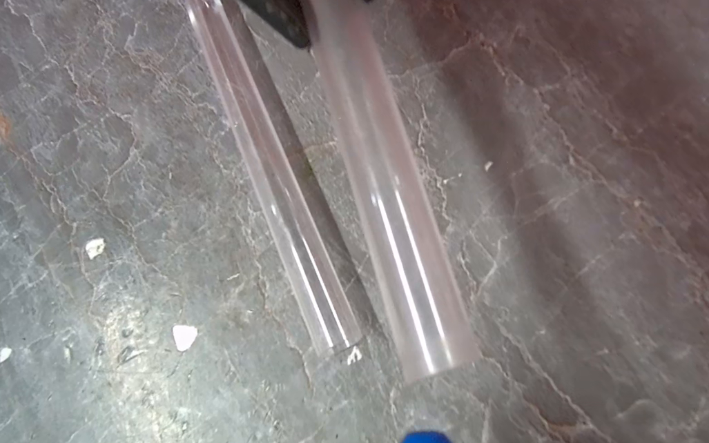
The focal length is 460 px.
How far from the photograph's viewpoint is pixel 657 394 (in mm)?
133

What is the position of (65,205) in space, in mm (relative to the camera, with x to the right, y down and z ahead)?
(-107, -4, 194)

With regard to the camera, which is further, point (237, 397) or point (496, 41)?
point (496, 41)

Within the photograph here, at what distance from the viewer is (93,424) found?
16.4 centimetres

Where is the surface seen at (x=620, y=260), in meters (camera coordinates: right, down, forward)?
(0.092, 0.012, 0.149)

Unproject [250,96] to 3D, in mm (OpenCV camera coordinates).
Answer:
(-39, -45, 195)

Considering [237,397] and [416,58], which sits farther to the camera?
[416,58]

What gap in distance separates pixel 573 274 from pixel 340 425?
3.60 inches

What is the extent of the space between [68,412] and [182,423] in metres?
0.040

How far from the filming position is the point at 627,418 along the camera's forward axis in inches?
5.22

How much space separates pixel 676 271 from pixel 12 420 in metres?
0.230

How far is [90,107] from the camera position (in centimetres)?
20.7

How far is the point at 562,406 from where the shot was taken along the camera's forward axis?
13.7 cm

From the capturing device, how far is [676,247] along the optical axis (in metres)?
0.147

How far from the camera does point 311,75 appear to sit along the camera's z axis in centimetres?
19.5

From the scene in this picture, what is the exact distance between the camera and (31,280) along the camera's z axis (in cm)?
18.6

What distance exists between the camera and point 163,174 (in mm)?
191

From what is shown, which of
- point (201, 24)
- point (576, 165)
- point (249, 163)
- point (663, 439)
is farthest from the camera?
point (201, 24)

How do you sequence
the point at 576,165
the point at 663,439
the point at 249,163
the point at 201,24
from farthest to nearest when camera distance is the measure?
1. the point at 201,24
2. the point at 249,163
3. the point at 576,165
4. the point at 663,439

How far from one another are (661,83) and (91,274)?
22.3 cm

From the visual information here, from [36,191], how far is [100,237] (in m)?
0.034

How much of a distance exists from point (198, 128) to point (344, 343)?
3.91 inches

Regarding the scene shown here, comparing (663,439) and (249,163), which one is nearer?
(663,439)
